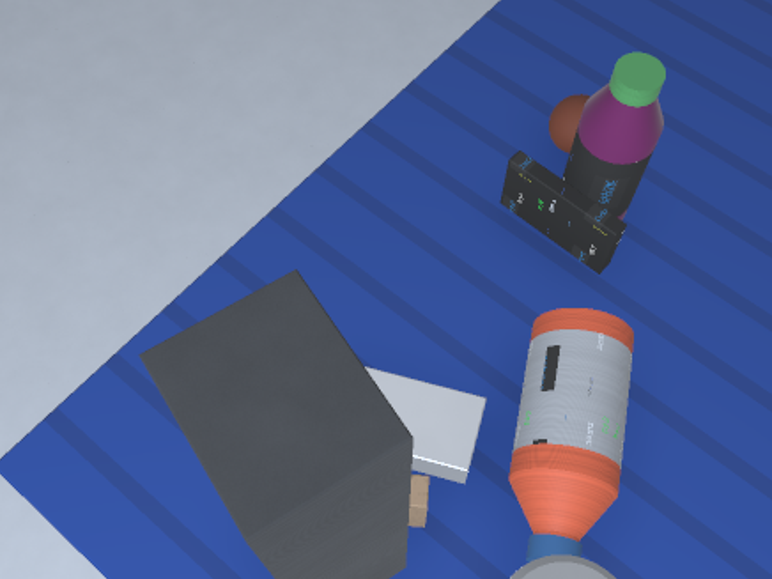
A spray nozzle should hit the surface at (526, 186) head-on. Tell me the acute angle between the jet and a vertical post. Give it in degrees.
89°
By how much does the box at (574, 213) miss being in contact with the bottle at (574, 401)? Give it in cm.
6.4 cm
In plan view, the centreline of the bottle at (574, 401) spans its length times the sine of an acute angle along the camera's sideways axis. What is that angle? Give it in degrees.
13°
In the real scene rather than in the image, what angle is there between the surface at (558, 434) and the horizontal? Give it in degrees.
19°
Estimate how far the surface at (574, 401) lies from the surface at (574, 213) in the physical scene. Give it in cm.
14.4 cm
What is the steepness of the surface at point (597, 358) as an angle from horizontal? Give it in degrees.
11°
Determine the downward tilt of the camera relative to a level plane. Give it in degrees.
61°
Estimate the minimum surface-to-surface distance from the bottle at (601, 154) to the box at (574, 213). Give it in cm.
0.8 cm
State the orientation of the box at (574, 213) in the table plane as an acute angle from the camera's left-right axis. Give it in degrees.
43°
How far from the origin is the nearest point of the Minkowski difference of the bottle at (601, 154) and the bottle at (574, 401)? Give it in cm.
9.8 cm
